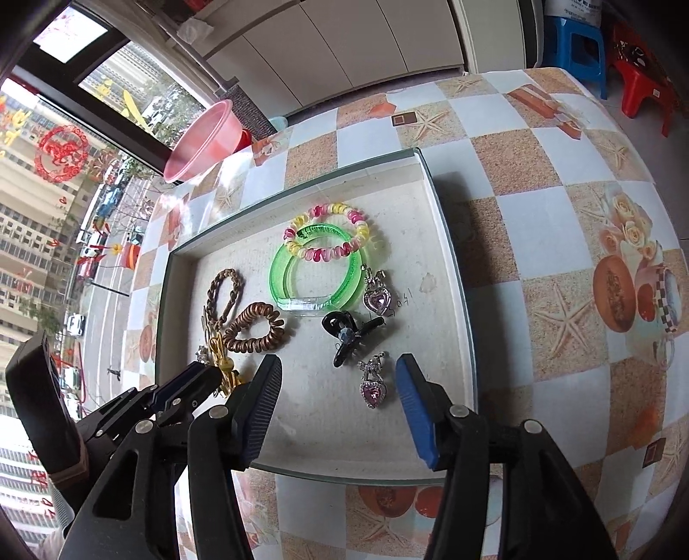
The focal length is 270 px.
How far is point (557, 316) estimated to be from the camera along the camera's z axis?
0.124 meters

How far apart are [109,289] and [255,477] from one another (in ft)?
14.128

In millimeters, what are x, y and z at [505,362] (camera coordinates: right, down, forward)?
(103, 41, 135)

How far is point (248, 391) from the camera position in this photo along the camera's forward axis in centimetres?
9.0

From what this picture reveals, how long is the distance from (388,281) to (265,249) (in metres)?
0.124

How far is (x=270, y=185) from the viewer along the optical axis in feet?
0.893

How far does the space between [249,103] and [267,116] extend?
0.231 m

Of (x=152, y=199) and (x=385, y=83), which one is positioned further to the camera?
(x=152, y=199)

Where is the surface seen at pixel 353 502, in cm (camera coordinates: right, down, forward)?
(1.2, 14.9, 14.7)

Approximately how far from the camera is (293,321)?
20.3cm

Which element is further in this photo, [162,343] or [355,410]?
[162,343]

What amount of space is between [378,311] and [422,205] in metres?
0.088

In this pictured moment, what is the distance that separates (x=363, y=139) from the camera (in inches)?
9.14

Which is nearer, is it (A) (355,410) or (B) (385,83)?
(A) (355,410)

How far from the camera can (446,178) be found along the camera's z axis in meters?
0.184

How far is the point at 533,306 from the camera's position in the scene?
13.4 cm

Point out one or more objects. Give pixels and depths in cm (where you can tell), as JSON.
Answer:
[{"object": "pink-yellow coil bracelet", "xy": [331, 232]}, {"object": "green bangle", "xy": [316, 275]}, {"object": "pink heart pendant", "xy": [373, 390], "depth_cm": 15.8}]

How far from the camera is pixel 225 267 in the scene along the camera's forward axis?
10.33 inches
